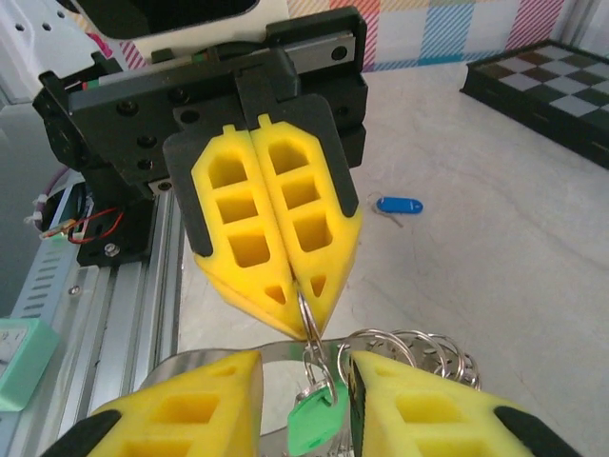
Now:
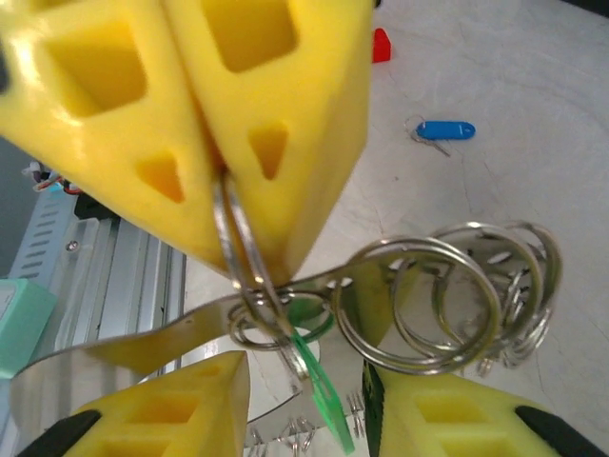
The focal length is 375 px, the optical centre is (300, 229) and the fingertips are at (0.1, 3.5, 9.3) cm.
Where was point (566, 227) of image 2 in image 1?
[490, 288]
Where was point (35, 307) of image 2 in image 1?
[42, 345]
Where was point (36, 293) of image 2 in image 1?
[44, 332]
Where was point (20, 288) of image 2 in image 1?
[32, 327]
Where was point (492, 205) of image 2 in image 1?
[435, 268]
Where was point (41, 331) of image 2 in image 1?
[43, 370]
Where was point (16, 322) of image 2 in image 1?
[26, 358]
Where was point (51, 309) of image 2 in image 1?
[54, 349]
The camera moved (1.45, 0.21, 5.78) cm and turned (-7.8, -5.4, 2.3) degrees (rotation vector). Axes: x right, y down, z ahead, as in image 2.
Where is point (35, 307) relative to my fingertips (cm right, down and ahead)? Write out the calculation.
Same point in image 1: (42, 345)
Lens distortion: small
Without the rotation = (42, 345) rotated by (7.8, 5.4, -2.3) degrees = (102, 295)
Parallax in x = 102 - 35 = 67 px
Pixels from centre = 102 - 300 = -198 px
Depth = (focal length * move right - pixels from centre * move ahead) / parallax = (375 * 1.45 - (-198) * 5.78) / 67 = (543.75 - (-1144.44)) / 67 = 1688.19 / 67 = 25.2 cm
Right of the camera ≈ -18.0 cm
Down from the camera ≈ 5.2 cm
Offset = (right, down, depth) - fingertips = (-18.0, 5.2, 25.2) - (0.1, 3.5, 9.3) = (-18.1, 1.7, 15.9) cm
Between the fingers? no
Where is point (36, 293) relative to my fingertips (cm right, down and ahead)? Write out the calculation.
Same point in image 1: (44, 332)
Lens distortion: small
Without the rotation = (44, 332) rotated by (7.8, 5.4, -2.3) degrees = (102, 283)
Parallax in x = 102 - 36 = 66 px
Pixels from centre = 102 - 300 = -198 px
Depth = (focal length * move right - pixels from centre * move ahead) / parallax = (375 * 1.45 - (-198) * 5.78) / 66 = (543.75 - (-1144.44)) / 66 = 1688.19 / 66 = 25.6 cm
Right of the camera ≈ -18.2 cm
Down from the camera ≈ 4.4 cm
Offset = (right, down, depth) - fingertips = (-18.2, 4.4, 25.6) - (0.1, 3.5, 9.3) = (-18.3, 0.9, 16.3) cm
Between the fingers? no
